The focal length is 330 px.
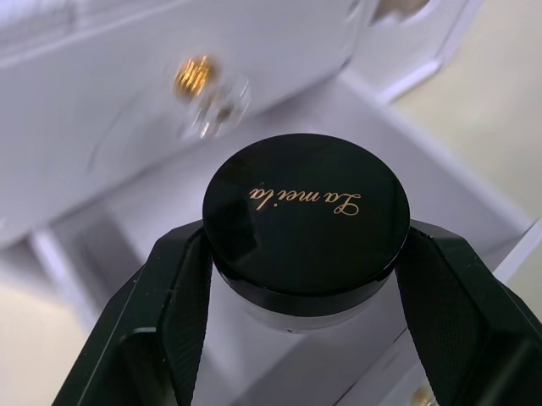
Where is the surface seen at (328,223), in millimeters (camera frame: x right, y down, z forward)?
(14, 6, 80)

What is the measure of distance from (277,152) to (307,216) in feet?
0.07

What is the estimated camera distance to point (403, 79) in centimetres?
21.4

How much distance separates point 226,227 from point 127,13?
5.2cm

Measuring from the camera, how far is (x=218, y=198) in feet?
0.28

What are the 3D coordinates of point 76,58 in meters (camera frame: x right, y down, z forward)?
(-0.041, -0.030, 0.072)

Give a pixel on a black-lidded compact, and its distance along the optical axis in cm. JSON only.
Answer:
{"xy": [305, 222], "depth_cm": 8.1}

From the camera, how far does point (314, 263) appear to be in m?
0.07

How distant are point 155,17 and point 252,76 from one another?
3.8 cm

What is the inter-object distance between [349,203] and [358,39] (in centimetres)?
8.6

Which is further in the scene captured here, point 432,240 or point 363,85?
point 363,85

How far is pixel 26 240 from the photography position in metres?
0.10

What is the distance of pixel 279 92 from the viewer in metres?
0.12

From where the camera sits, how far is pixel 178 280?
0.07 m

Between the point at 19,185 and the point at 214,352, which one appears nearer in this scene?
the point at 19,185

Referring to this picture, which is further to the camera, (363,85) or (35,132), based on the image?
(363,85)

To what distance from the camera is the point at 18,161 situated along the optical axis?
0.259 feet

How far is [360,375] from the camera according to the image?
0.445ft
